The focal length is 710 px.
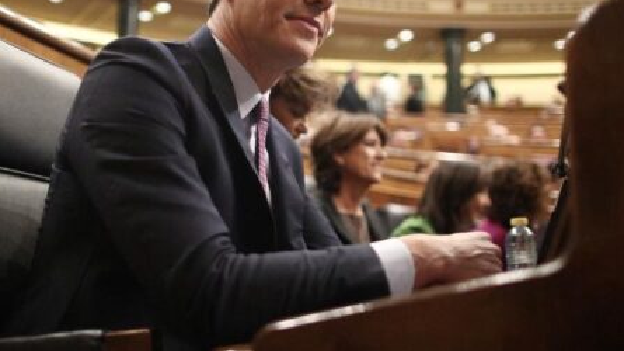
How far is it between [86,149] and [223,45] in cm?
34

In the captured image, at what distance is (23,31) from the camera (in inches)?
54.6

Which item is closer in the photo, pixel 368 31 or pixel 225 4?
pixel 225 4

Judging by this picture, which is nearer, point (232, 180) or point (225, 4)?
point (232, 180)

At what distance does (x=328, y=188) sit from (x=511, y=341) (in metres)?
1.97

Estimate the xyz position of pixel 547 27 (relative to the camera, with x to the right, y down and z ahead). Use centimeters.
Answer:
(316, -200, 983)

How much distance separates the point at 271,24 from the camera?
1026 millimetres

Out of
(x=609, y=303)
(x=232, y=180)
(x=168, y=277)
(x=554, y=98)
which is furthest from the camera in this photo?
(x=554, y=98)

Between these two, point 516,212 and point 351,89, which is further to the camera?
point 351,89

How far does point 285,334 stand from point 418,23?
31.3 feet

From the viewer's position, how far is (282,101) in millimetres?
2187

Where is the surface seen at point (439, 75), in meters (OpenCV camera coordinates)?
(2.09, -1.66, 11.85)

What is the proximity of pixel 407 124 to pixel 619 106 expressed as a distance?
7523 millimetres

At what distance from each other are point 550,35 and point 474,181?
28.1 feet

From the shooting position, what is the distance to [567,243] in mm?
580

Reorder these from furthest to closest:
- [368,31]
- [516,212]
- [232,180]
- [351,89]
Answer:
[368,31]
[351,89]
[516,212]
[232,180]

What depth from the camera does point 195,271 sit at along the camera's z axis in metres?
0.69

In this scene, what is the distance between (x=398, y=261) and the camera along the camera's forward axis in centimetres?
74

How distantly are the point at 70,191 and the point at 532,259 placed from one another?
109 centimetres

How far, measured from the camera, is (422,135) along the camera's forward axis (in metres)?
7.35

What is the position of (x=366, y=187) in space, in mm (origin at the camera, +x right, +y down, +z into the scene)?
(192, 42, 2550)

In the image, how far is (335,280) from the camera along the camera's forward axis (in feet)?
2.35

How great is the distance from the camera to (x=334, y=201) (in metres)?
2.51
